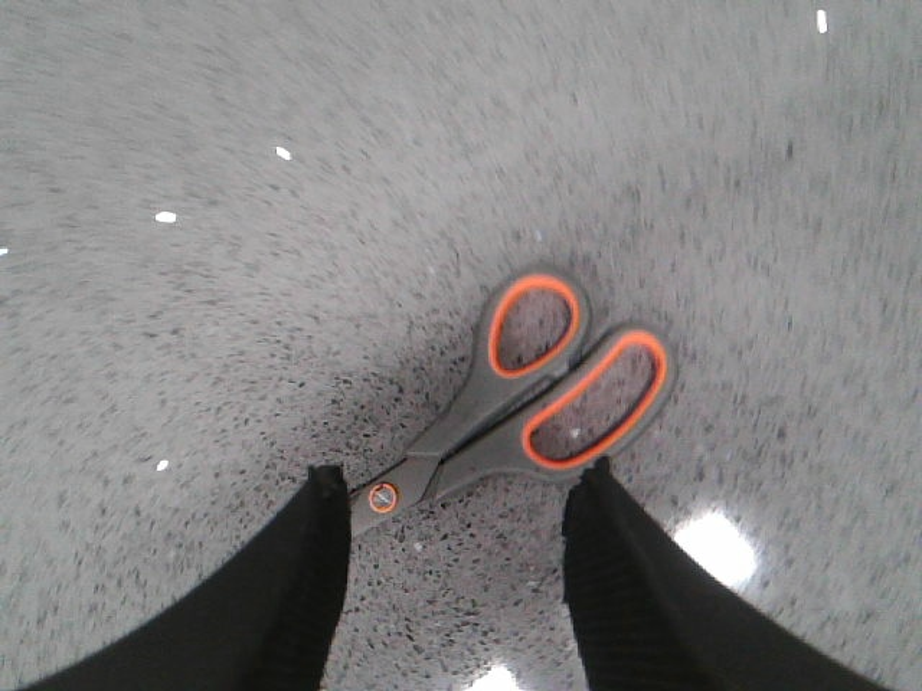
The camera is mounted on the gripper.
(1) How far ahead of the fingertips is the scissors located at <479, 439>, measured along the gripper's pointing direction? (in inches) Format: JSON
Solution: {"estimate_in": 5.4}
(2) What's the sideways correction so the jaws line up with the scissors located at <479, 439>? (in inches) Format: JSON Use signs: + is left.
Solution: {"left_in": -0.3}
